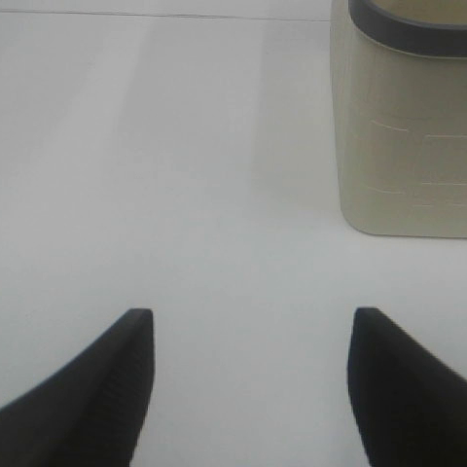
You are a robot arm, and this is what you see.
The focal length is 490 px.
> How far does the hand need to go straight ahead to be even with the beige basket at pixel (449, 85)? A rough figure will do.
8 in.
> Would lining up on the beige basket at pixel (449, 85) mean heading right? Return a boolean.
True
